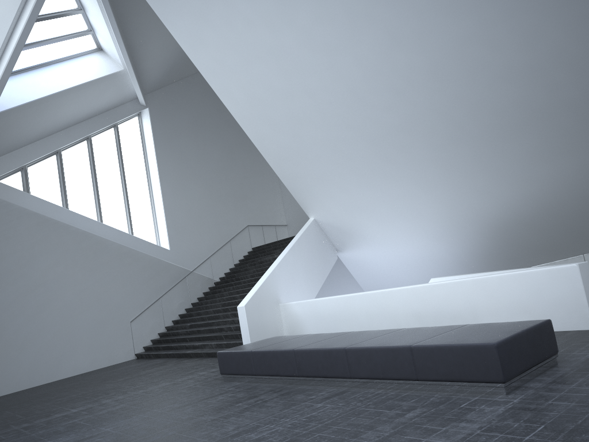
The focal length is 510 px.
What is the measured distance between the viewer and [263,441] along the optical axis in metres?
5.48

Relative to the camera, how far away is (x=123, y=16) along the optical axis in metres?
15.1

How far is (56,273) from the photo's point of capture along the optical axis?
15878mm

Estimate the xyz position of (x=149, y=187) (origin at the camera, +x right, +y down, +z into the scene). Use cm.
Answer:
(-582, -135, 2054)

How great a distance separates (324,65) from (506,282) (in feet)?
18.9

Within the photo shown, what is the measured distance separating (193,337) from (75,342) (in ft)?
12.0

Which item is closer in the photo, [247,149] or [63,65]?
[63,65]

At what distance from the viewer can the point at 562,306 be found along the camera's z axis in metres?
8.62

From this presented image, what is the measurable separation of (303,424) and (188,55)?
10.2m

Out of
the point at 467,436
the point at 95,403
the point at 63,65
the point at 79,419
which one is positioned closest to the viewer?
the point at 467,436

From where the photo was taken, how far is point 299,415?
247 inches

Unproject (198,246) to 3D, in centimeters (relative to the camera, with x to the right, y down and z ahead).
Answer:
(-401, 105, 2137)

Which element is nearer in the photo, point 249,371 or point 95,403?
point 249,371

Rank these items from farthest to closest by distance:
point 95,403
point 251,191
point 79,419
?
point 251,191 > point 95,403 > point 79,419

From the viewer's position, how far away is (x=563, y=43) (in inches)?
311

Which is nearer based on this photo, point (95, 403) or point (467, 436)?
point (467, 436)

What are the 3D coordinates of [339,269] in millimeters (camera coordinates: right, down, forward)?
(2148, 2342, 24576)

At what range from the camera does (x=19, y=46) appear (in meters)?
11.7

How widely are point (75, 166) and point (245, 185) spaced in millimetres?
8787

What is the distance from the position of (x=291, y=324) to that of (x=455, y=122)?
6887 mm

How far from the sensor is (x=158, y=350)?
17.2m

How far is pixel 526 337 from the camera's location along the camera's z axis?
19.9 feet

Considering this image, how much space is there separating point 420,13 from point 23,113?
11.5 meters
